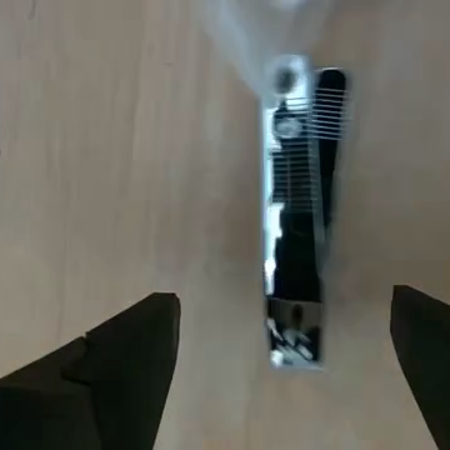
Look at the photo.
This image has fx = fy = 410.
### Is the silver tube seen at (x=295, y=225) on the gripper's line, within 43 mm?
yes

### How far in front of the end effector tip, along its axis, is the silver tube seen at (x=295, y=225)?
About 0.5 in.

